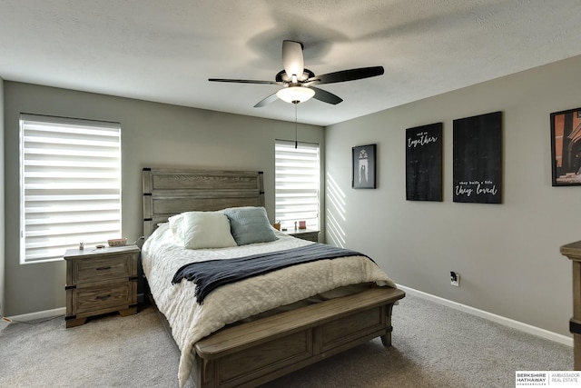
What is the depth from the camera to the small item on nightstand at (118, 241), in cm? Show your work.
Opposite edges: (107, 243), (127, 241)
Real span across the view ≈ 21.6 cm
Span in pixels = √((127 - 107)² + (243 - 241)²) = 20 px
Focal length ≈ 300 px
Depth = focal length · real span / span in pixels = 300 · 21.6 / 20 = 324.0 cm
